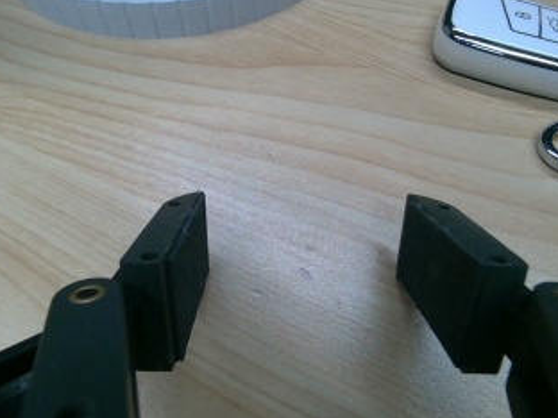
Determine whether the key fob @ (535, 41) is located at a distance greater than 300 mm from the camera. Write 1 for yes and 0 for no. 0
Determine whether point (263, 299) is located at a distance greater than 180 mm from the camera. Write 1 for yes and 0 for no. 0
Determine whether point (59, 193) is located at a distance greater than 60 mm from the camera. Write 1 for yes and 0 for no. 1
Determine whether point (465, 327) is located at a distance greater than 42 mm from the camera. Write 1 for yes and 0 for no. 1
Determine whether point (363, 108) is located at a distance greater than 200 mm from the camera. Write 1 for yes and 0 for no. 0
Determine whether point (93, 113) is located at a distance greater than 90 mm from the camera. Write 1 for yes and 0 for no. 1
